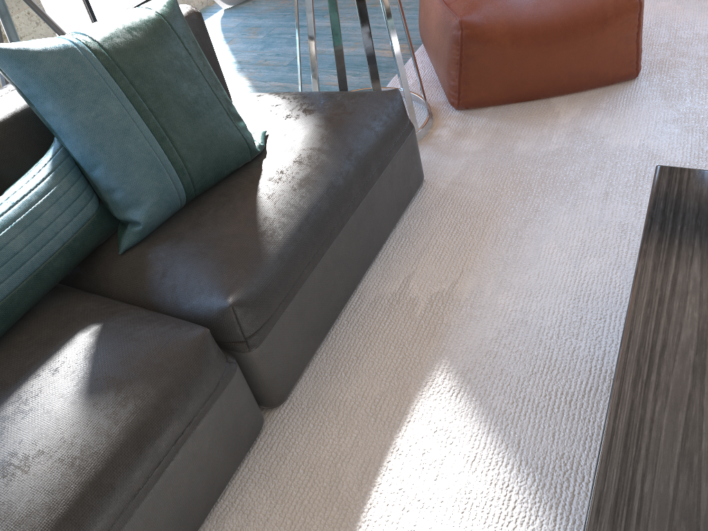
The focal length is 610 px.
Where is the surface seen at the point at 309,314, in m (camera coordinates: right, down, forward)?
(-0.11, 0.12, 1.54)

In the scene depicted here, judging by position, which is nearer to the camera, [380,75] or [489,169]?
[489,169]

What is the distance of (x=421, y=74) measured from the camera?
2776 mm

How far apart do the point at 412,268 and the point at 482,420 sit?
0.55m

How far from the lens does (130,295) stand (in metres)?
1.40

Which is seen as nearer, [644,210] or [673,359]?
[673,359]

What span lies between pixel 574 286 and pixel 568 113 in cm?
95

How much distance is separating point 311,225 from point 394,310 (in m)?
0.35

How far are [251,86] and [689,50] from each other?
1940 millimetres

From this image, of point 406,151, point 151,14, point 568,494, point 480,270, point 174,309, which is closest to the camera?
point 568,494

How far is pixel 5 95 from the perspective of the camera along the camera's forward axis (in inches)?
57.8

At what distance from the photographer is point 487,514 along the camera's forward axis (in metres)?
1.22

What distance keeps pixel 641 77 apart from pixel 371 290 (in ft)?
5.01

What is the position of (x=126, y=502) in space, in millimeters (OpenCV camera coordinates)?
(-398, 417, 1075)

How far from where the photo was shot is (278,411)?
4.89ft

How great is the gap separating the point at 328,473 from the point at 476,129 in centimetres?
149

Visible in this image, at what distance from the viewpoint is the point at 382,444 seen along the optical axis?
1370 mm

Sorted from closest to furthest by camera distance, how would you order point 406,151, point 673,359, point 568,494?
1. point 673,359
2. point 568,494
3. point 406,151

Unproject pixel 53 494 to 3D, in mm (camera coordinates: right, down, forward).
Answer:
(-491, 374, 1002)

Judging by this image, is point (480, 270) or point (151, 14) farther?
point (480, 270)

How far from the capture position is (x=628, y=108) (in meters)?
2.28

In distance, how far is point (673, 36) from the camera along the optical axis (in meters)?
2.68

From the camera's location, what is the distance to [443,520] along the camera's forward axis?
1220mm
